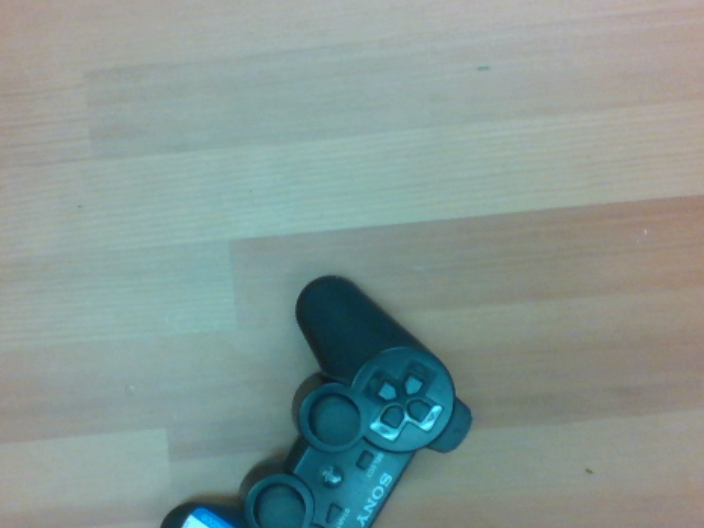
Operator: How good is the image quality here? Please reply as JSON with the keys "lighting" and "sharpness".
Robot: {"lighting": "fairly even, with a slight bluish-green tint in places", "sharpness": "somewhat soft and grainy"}
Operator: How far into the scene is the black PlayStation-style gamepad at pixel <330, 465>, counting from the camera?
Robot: 37.9 centimeters
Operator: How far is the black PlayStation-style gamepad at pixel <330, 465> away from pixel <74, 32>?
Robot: 22.8 centimeters
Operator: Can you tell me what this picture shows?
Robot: A black Sony game controller lies on a light wood-grain surface, partly cut off by the bottom edge of the picture.
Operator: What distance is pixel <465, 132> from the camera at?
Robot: 42.4 centimeters
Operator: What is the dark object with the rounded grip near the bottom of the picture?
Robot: It is a black Sony PlayStation-style game controller.
